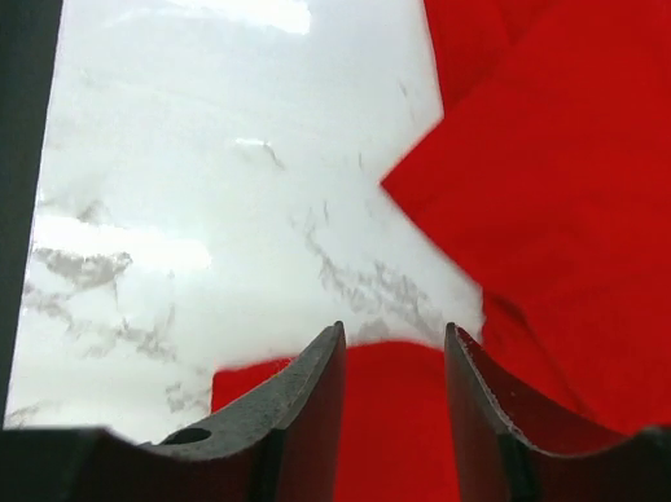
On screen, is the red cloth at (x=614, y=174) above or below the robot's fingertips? The red cloth at (x=614, y=174) appears above the robot's fingertips in the photo.
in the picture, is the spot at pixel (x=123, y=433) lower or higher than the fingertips The spot at pixel (x=123, y=433) is lower in the picture.
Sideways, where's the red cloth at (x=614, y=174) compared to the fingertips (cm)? That's 10.5cm right.
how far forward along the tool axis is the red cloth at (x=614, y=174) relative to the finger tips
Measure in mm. About 112mm, forward only.
